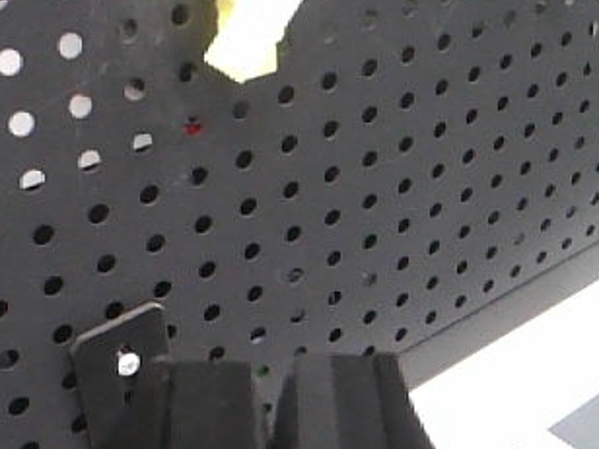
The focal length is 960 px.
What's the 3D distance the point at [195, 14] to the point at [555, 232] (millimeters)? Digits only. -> 205
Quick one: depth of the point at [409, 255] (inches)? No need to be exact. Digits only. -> 13
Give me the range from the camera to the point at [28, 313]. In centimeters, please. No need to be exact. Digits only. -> 25
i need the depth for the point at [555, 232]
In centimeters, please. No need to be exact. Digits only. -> 40
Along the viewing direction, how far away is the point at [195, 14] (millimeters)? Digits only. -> 251
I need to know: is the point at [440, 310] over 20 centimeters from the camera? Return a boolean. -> True
